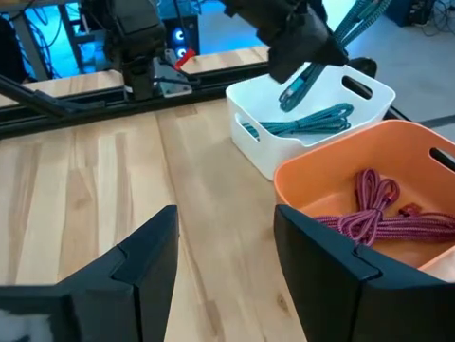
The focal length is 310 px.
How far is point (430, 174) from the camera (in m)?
0.349
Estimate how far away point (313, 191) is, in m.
0.360
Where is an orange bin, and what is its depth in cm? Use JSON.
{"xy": [391, 147], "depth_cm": 36.9}
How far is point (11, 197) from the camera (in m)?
0.408
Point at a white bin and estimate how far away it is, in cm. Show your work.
Pixel: (253, 95)
Opposite edges: (234, 141), (361, 73)
Size in pixels = sqrt((361 - 234)^2 + (141 - 73)^2) = 144 px
Real size: about 20.6 cm
Depth = focal length * real size / size in pixels = 310 * 20.6 / 144 = 44.3 cm
